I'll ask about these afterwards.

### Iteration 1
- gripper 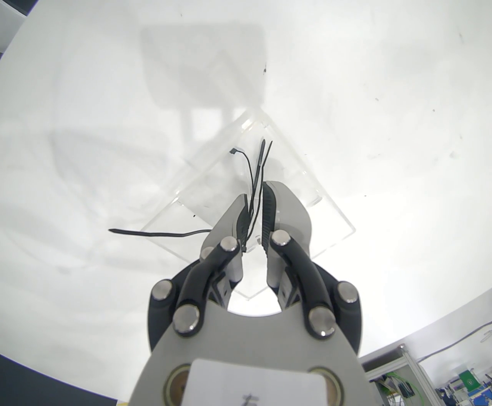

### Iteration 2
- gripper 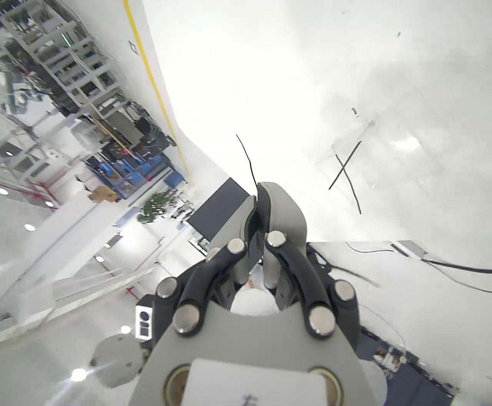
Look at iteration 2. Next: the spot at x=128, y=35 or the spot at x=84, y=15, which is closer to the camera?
The spot at x=128, y=35 is in front.
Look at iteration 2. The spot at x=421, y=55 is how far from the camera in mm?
I'd estimate 130 millimetres.
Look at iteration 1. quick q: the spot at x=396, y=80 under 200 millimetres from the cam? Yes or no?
Yes
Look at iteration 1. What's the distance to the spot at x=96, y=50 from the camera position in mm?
Maybe 91 millimetres.
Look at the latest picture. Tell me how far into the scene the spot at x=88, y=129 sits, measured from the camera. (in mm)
Maybe 3260 millimetres.
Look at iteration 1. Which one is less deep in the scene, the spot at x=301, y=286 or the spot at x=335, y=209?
The spot at x=301, y=286.
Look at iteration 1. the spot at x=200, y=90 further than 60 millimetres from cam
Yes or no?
Yes
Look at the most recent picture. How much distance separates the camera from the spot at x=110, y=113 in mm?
Close to 3336 millimetres.
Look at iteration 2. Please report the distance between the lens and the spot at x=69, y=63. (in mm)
Estimated at 2501 millimetres.
